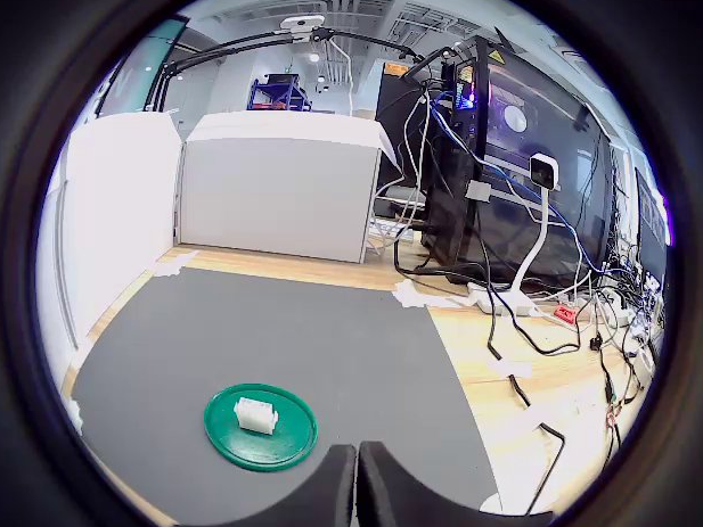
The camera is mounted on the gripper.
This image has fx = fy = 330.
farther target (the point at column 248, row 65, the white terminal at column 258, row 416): the point at column 248, row 65
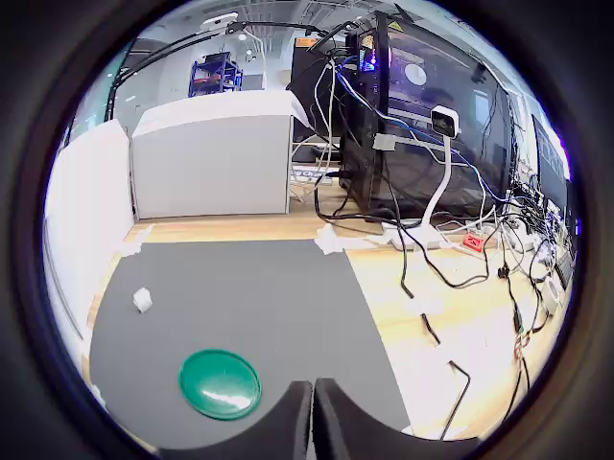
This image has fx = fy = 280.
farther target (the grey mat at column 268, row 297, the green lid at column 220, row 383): the grey mat
